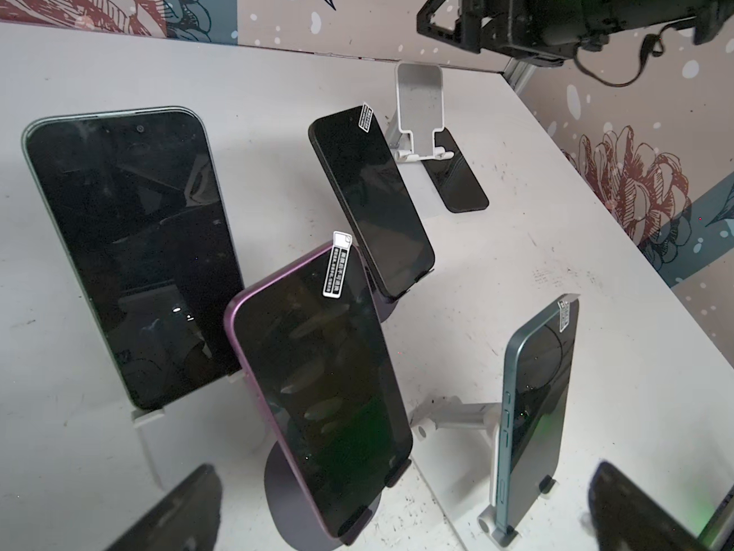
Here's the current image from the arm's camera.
To wedge a folded napkin into the gap between the purple-edged phone at 305,338 and the blue-edged phone at 541,343, which side of the purple-edged phone at 305,338 should it go against, from the camera's view: right or left?
right
A gripper sweeps horizontally across the image from the right edge to the left edge. Which does it pass first, the blue-edged phone at 541,343 or the purple-edged phone at 305,338?
the blue-edged phone
